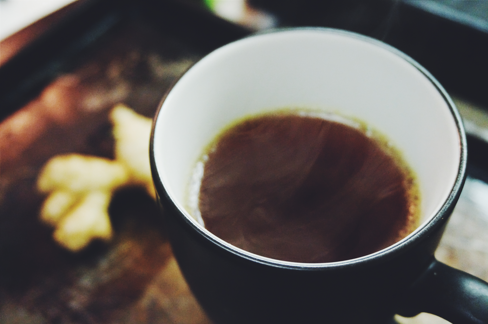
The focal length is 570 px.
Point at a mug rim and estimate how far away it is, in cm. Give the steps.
Position in the image: (364, 258)
Opposite edges: (159, 197), (466, 156)
Apparent size = sqrt((466 - 159)^2 + (197 - 156)^2) = 310 px
True size: about 8.6 cm
Distance = focal length * true size / apparent size = 570 * 8.6 / 310 = 15.8 cm
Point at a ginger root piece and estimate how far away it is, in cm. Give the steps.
Position in the image: (95, 182)
Opposite edges: (53, 236), (148, 119)
Apparent size = sqrt((148 - 53)^2 + (236 - 119)^2) = 151 px
True size: about 6.4 cm
Distance = focal length * true size / apparent size = 570 * 6.4 / 151 = 24.2 cm
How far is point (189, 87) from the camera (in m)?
0.197
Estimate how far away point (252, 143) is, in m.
0.239
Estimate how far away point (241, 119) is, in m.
0.244
